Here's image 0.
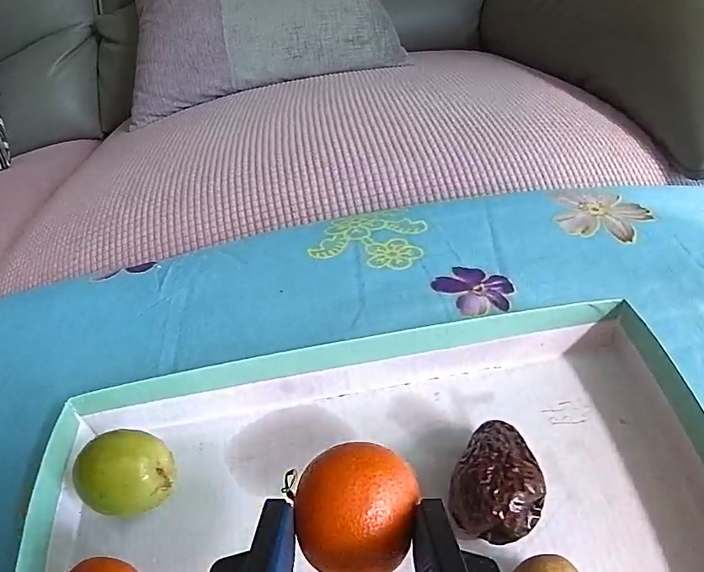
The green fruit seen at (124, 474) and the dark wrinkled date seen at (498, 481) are 15.0 cm apart.
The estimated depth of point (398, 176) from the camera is 44.1 cm.
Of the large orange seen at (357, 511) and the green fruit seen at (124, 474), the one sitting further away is the green fruit.
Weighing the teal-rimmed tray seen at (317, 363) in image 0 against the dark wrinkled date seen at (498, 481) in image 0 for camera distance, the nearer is the dark wrinkled date.
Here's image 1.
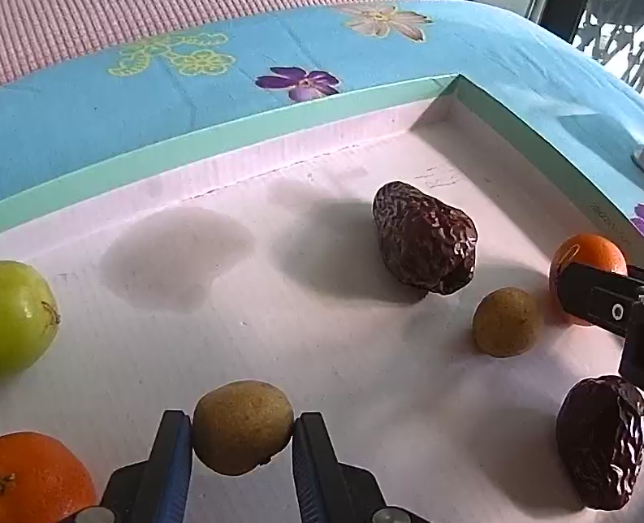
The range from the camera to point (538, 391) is 17.2 cm.
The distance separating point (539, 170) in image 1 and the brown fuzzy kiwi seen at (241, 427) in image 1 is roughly 20.1 cm.
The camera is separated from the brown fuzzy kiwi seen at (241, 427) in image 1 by 11.1 cm.
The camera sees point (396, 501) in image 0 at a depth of 11.0 cm.
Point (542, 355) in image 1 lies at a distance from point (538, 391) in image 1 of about 1.7 cm.
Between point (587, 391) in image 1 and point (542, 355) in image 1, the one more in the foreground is point (587, 391) in image 1.
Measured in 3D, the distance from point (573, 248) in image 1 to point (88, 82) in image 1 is 27.3 cm.
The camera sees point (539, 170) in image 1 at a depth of 23.7 cm.
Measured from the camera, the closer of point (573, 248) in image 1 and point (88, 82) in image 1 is point (573, 248) in image 1.
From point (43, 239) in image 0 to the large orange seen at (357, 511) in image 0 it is 50.1 cm.
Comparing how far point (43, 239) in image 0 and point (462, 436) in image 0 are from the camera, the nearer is point (462, 436) in image 0.
